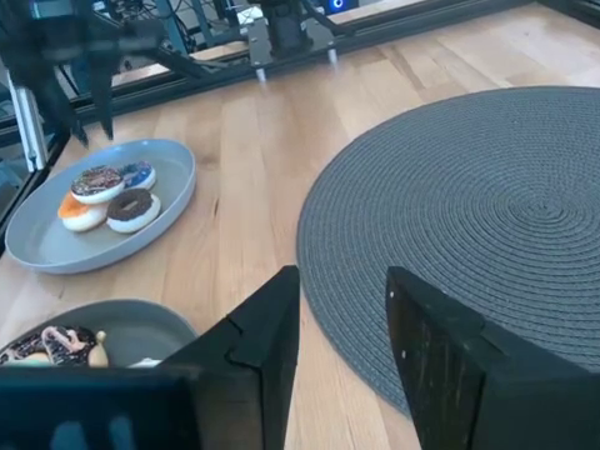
Question: What forward advance puts the fingertips level with the grey plate at [54, 250]? Reply in plain English.
Answer: The approach-axis offset between the TCP and the grey plate at [54, 250] is 25.5 cm.

Question: Does the small donut at [81, 216] lie on the left-hand or right-hand side of the gripper? Reply in plain English.
Answer: Relative to my fingers, the small donut at [81, 216] is on my left.

Question: How far ahead of your fingertips is the small donut at [81, 216], counting only the way the gripper faces? Reply in plain English.
Answer: Moving straight along its axis, the tool tip reaches the level of the small donut at [81, 216] after 26.7 cm.

Question: Is the grey plate at [54, 250] located at the right of the gripper, in this picture? True or false?
Answer: false

